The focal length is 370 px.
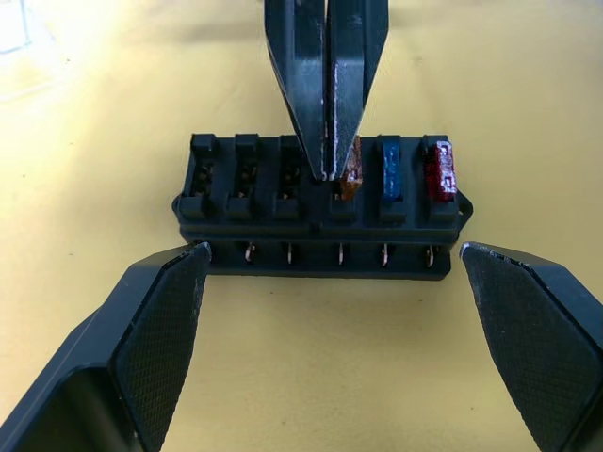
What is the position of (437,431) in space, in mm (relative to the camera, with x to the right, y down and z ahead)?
(41, 62, 112)

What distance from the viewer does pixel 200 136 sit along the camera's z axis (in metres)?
0.127

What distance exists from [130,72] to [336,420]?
7.19 inches

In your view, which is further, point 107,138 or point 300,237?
point 107,138

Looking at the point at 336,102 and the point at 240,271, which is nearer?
the point at 336,102

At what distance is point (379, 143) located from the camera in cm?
12.5

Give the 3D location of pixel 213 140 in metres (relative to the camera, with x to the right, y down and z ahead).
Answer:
(-0.031, -0.030, 0.127)

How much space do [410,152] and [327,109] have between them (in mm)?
41

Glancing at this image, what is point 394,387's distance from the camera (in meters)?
0.119

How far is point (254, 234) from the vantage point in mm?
122

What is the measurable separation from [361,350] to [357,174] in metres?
0.059

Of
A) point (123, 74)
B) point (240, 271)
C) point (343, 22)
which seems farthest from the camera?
point (123, 74)

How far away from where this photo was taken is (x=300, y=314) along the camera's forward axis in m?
0.132

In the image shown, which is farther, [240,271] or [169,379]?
[240,271]

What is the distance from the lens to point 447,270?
12.7 cm

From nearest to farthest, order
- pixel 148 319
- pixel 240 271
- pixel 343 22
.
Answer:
pixel 148 319 → pixel 343 22 → pixel 240 271

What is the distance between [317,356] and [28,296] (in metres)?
0.113

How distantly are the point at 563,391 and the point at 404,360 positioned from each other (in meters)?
0.062

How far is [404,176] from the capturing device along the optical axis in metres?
0.124

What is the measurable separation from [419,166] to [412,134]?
0.034 metres

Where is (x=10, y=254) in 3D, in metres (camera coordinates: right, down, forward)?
(-0.119, 0.011, 0.149)

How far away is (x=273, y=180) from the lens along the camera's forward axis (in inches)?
4.90

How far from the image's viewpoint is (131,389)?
0.195ft
